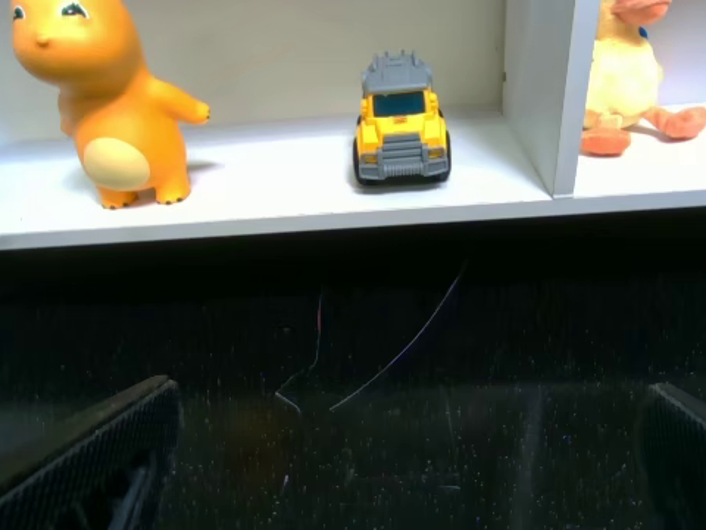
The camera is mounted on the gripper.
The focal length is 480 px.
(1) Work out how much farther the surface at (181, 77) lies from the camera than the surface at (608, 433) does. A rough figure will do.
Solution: 21 cm.
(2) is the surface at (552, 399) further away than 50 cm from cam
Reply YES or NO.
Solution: NO.
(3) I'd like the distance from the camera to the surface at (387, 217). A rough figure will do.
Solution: 30 cm.
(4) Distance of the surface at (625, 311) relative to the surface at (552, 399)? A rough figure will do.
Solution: 11 cm.
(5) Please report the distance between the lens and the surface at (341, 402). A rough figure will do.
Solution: 30 cm.
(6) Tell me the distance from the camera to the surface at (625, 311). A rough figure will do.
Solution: 33 cm.
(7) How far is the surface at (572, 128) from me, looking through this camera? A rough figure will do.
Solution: 26 cm.
